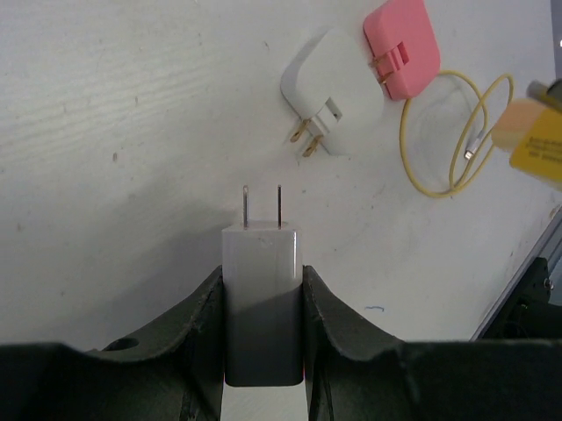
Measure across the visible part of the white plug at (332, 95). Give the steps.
Real size ≈ 6.9 cm
Edges: (320, 35), (345, 153)
Apparent size = √((345 − 320)² + (153 − 35)²) = 121 px
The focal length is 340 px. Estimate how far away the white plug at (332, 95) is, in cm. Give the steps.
Distance = focal length × real size ÷ apparent size = 340 × 6.9 ÷ 121 = 19.4 cm
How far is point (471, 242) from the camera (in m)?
0.351
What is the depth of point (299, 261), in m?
0.124
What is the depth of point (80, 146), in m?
0.139
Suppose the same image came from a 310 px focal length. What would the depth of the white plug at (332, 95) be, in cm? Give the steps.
Distance = focal length × real size ÷ apparent size = 310 × 6.9 ÷ 121 = 17.7 cm
